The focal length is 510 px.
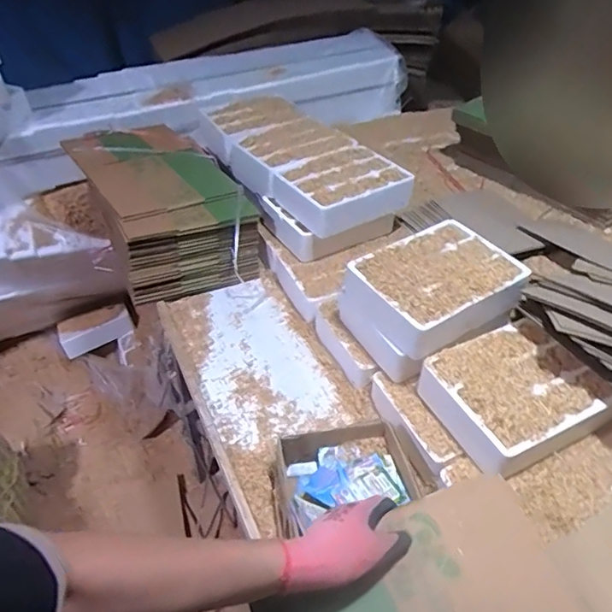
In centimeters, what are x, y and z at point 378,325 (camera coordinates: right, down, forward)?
(11.6, 3.1, 82.3)

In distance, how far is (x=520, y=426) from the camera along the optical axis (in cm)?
68.5

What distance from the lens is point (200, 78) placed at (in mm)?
1507

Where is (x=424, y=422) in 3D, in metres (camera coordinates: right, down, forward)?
(0.178, 0.176, 0.773)

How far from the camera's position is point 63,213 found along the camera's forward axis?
4.687 ft

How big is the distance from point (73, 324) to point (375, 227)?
114.6cm

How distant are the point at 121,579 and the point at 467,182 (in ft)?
3.97

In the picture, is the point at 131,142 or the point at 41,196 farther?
the point at 41,196

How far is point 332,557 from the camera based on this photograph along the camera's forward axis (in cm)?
48.0

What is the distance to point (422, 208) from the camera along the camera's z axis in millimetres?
1197

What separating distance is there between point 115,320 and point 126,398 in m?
0.26

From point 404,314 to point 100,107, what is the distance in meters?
1.10

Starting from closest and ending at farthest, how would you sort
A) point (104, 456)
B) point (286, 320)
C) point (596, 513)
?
point (596, 513), point (286, 320), point (104, 456)

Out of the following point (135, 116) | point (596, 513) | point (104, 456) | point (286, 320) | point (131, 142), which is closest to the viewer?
point (596, 513)

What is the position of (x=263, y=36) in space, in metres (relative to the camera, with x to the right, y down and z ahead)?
(-0.161, -1.029, 1.959)

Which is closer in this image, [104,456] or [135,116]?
[135,116]

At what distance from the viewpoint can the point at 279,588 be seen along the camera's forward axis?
457mm

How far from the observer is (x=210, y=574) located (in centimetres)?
43.2

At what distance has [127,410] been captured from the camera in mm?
1675

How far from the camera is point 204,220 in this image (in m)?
1.03

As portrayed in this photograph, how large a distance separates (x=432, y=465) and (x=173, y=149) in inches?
36.48

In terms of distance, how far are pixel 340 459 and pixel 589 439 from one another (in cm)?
36.2

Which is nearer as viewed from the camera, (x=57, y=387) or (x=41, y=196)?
(x=41, y=196)
